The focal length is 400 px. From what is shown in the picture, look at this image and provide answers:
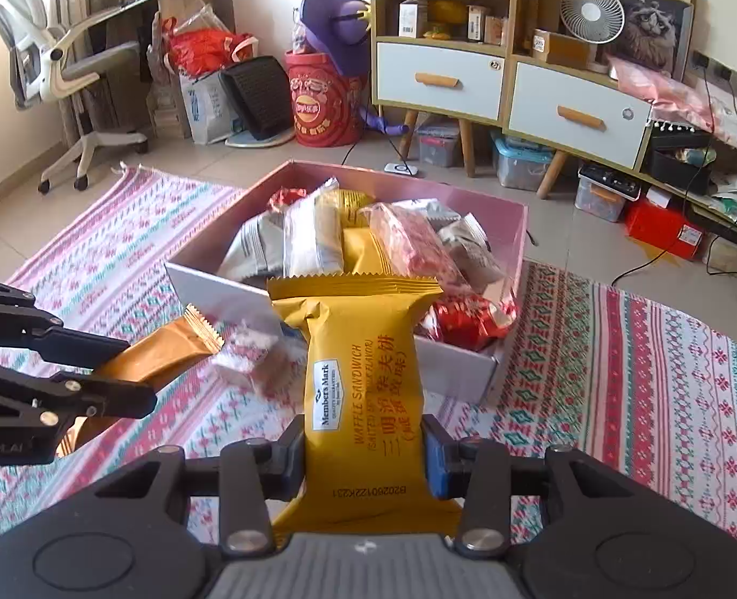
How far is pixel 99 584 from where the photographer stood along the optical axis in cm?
3.5

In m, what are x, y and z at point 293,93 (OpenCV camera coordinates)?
(-0.255, -0.723, 1.244)

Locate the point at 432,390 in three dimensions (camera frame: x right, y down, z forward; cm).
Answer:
(4.1, 5.8, 24.9)

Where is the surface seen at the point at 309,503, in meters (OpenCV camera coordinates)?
(-0.017, 0.059, 0.105)

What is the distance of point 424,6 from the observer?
894 mm

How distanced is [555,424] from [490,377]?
63 millimetres

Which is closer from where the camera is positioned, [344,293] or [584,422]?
[344,293]

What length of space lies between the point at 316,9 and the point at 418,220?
1.09 meters

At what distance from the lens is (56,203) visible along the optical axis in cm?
123.3

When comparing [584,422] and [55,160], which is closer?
[584,422]

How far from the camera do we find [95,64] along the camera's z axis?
1091 millimetres

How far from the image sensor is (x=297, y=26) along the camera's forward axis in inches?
44.23

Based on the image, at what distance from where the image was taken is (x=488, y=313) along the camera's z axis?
0.23 meters

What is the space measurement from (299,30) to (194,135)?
0.64m

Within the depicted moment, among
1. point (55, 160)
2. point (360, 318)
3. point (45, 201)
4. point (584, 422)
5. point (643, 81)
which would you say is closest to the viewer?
point (360, 318)

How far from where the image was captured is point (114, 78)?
4.916 ft

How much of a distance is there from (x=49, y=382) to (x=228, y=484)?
4.11 inches

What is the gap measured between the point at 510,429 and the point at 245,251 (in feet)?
0.77

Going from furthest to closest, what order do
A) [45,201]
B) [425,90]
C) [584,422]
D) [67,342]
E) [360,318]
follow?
1. [45,201]
2. [425,90]
3. [584,422]
4. [67,342]
5. [360,318]

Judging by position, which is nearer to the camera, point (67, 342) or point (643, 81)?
point (67, 342)

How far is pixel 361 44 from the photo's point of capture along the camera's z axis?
3.489 ft

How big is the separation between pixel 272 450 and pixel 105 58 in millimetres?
1772

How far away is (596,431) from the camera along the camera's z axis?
0.22m
